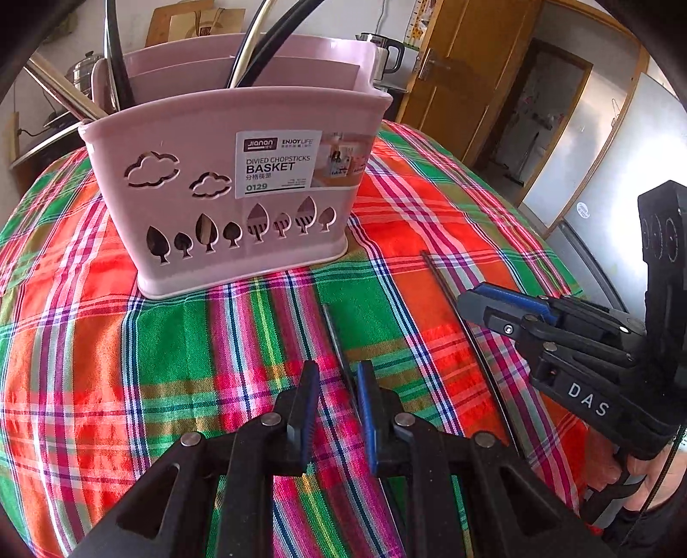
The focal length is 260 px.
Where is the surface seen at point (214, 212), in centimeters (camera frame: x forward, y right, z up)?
(11.3, -6.1, 4.3)

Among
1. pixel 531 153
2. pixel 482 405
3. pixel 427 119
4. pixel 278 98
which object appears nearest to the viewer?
pixel 278 98

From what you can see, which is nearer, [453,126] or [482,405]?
[482,405]

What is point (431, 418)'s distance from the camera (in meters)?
0.125

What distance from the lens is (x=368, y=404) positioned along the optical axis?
87 millimetres

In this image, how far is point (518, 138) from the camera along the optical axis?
2.405 metres

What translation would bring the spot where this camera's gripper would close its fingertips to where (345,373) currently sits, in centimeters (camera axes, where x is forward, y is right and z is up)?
(0.1, 0.3, -0.2)

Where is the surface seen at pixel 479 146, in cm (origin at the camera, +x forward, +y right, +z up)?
(141.1, 96.1, 106.3)

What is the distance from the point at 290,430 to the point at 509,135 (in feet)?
12.332

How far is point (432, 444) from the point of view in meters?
0.065

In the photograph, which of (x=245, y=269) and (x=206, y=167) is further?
(x=245, y=269)

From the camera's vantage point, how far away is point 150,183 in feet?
0.273

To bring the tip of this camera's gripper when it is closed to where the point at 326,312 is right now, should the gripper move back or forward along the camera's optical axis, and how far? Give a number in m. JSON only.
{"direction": "forward", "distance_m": 0.019}

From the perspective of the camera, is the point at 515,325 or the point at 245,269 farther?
the point at 245,269

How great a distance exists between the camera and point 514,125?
220.3 centimetres

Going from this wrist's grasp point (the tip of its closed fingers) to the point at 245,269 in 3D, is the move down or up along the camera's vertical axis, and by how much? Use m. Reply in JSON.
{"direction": "up", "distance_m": 0.053}

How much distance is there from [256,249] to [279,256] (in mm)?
16

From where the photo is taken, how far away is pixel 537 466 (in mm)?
111

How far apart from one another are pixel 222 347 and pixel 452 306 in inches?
5.83

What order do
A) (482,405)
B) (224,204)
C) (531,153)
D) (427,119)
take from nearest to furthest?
1. (224,204)
2. (482,405)
3. (427,119)
4. (531,153)

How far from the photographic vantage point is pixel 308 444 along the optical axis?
73mm

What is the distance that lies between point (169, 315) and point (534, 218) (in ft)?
9.850

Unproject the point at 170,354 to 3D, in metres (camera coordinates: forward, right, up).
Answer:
(0.114, -0.087, -0.028)

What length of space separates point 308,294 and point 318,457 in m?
0.090

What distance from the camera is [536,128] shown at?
7.602 ft

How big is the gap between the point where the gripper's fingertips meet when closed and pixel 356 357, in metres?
0.012

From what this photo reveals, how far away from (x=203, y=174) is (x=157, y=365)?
95 mm
